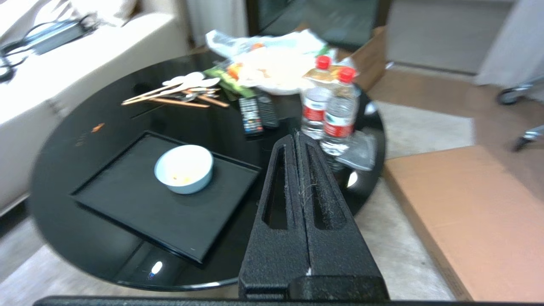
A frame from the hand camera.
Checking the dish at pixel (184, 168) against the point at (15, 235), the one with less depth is the dish at pixel (184, 168).
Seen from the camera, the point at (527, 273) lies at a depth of 81 cm.
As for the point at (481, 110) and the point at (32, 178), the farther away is the point at (481, 110).
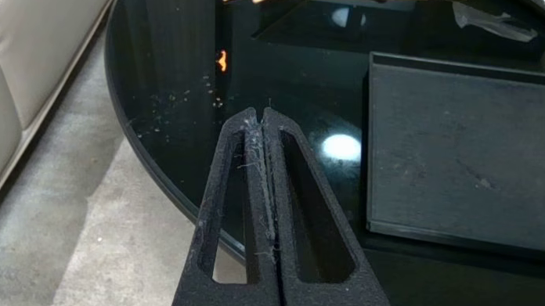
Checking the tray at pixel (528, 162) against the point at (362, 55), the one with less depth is the tray at pixel (528, 162).
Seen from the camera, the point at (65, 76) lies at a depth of 108 cm.
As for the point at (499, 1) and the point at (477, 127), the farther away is the point at (499, 1).
